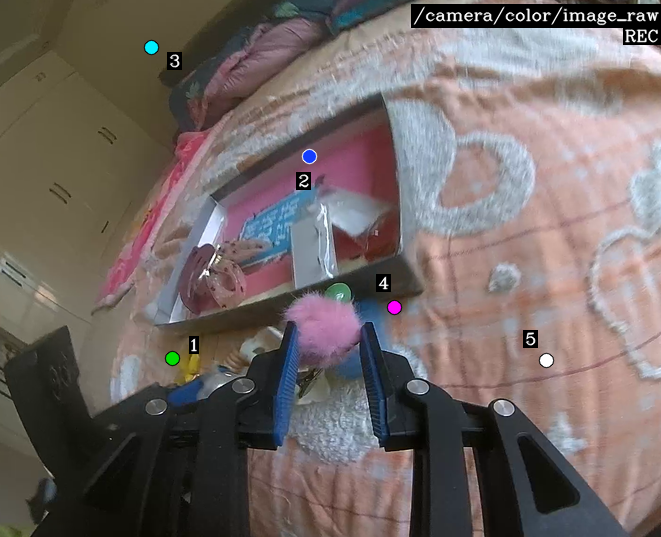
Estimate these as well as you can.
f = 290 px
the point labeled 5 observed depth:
4.3 in
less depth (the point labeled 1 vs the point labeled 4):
the point labeled 4
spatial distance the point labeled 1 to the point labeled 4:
11.3 in
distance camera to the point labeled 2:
13.5 in
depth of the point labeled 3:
62.0 in
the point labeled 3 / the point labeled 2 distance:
103.9 in
